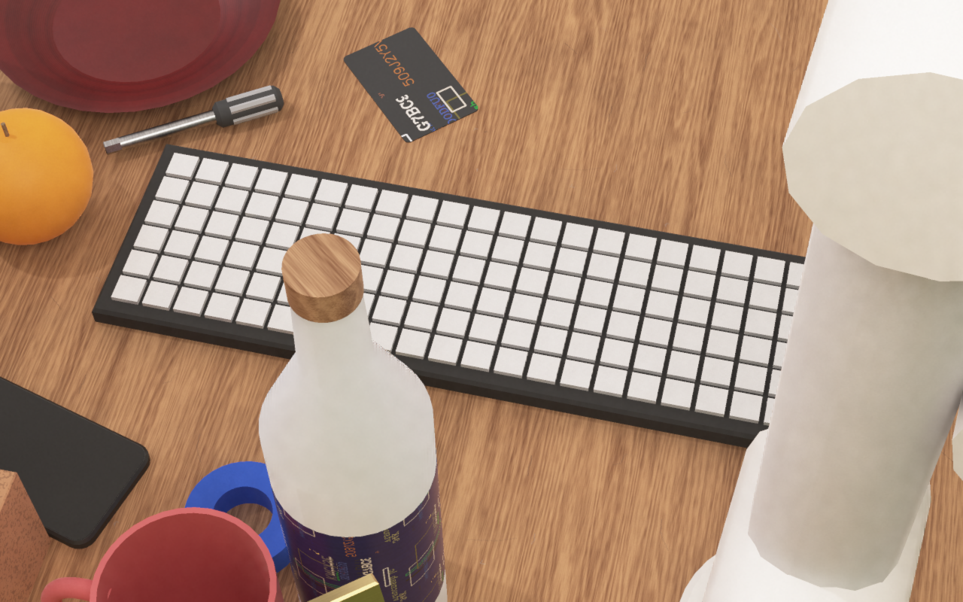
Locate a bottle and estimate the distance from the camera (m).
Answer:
(350, 441), 0.697 m

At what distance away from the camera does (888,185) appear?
1.576 ft

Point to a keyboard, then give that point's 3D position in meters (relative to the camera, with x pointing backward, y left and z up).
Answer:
(469,293), at (-0.978, 0.007, 0.005)

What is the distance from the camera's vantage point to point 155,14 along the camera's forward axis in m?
1.127

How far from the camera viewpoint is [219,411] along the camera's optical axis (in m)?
0.954

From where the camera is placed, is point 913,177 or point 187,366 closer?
point 913,177

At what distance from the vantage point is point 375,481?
71.1 centimetres

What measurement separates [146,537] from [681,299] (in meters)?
0.347

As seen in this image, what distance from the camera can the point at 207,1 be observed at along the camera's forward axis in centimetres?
113.3

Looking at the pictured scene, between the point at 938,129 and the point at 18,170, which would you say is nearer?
the point at 938,129

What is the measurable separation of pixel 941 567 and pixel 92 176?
0.535 m

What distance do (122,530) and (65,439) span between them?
6.4 cm

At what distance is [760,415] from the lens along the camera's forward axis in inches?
36.67

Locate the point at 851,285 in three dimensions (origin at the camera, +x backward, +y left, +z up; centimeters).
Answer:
(-55.1, -12.1, 0.5)

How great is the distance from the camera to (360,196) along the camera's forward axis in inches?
40.13

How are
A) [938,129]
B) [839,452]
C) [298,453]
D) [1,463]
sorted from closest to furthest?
[938,129], [839,452], [298,453], [1,463]

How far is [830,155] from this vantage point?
478mm

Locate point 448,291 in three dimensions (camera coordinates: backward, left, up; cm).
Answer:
(-97.8, 1.9, 0.5)

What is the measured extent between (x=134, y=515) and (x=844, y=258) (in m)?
0.499
